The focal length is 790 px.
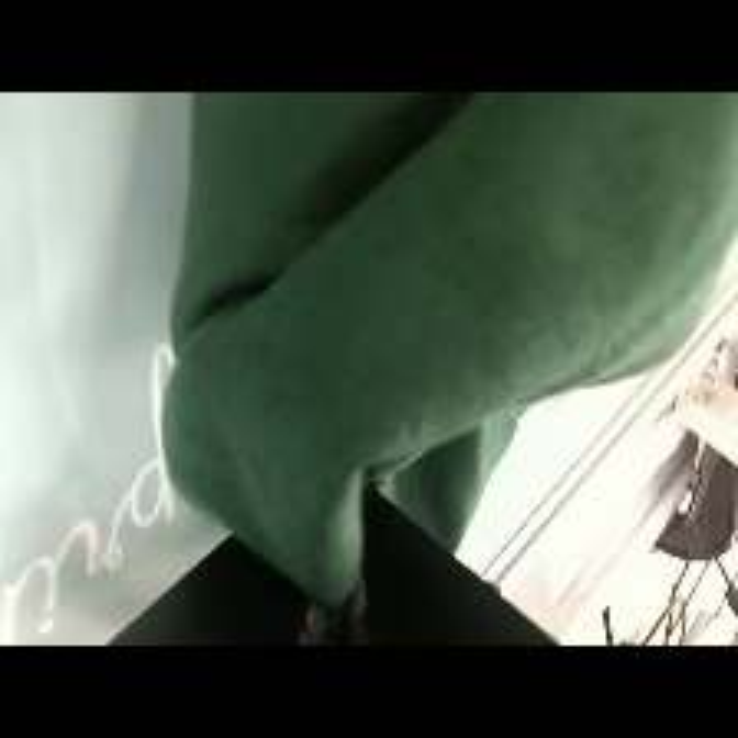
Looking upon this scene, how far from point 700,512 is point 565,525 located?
0.217m

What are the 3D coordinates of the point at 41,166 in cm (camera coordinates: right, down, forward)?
(-5.0, -3.5, 13.0)

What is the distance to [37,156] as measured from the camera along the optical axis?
12.9cm

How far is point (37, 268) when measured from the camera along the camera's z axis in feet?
0.448

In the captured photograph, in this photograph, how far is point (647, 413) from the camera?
41.0cm

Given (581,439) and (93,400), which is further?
(581,439)

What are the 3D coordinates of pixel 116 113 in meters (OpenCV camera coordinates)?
(-0.039, -0.046, 0.135)

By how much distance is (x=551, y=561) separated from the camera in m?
0.404

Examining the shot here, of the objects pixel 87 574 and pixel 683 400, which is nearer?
pixel 87 574

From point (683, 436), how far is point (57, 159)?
17.52 inches

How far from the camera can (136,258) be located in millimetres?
151

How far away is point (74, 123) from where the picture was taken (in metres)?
0.131

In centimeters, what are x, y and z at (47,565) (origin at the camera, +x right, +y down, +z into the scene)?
(-6.2, 3.8, 16.6)

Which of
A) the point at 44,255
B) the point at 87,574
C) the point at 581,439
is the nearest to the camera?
the point at 44,255

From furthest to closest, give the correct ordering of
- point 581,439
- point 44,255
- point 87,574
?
point 581,439 → point 87,574 → point 44,255

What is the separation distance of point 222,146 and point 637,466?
36.8 cm

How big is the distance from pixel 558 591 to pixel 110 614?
31.8 centimetres

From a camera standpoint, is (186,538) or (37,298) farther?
(186,538)

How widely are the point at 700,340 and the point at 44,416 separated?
1.204 ft

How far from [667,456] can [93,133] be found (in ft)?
1.421

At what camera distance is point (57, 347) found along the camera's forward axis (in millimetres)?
146

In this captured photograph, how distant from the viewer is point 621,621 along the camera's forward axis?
0.583 metres

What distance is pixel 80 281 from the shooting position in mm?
144
